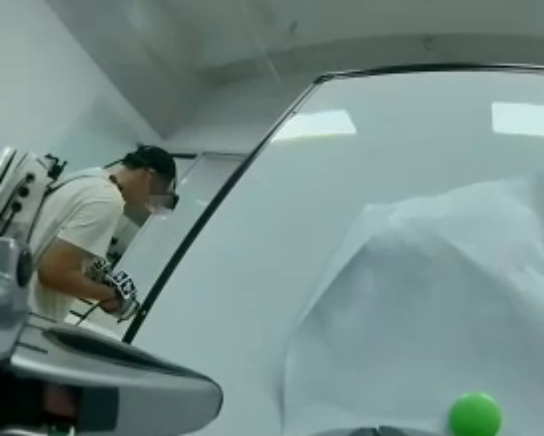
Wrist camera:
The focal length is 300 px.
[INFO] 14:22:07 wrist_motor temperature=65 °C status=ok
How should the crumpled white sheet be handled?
Pinch an edge and lift gently
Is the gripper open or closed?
It's hard to tell from this view
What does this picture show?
A white table with a crumpled white sheet and a round green object on it, while a person in a black cap and white shirt stands in the background beside some equipment.
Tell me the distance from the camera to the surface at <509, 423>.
10.0 cm
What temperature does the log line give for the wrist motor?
65 °C
